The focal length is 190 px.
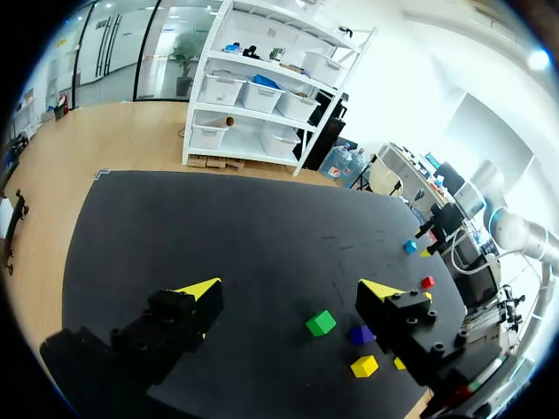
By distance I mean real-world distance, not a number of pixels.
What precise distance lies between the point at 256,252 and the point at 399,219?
0.627m

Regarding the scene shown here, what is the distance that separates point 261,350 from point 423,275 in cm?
56.4

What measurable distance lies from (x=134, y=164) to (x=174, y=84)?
1690mm

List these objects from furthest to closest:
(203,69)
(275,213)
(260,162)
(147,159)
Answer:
(260,162) → (147,159) → (203,69) → (275,213)

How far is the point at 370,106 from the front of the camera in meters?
2.128

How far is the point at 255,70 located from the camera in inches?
53.30

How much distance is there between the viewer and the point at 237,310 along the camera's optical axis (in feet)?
0.780

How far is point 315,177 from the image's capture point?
6.696ft

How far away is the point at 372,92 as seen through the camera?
6.457 feet

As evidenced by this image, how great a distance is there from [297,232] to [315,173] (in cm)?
182.7

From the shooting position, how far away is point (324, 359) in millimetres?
218

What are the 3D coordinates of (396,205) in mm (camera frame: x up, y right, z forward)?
(19, 525, 723)

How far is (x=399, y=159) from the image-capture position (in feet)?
8.535

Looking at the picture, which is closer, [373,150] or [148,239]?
[148,239]

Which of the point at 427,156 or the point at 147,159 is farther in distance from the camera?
the point at 427,156

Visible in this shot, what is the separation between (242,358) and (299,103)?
1.572 metres

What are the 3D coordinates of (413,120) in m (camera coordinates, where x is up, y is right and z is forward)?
(1.539, 2.248, 2.307)

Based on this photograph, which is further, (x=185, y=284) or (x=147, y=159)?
(x=147, y=159)

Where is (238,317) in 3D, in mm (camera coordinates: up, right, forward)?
(-154, -60, 231)

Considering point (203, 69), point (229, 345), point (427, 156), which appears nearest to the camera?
point (229, 345)

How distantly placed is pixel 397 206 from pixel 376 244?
37.8 cm

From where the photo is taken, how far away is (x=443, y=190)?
5.472ft

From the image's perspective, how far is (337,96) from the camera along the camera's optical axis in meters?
1.319
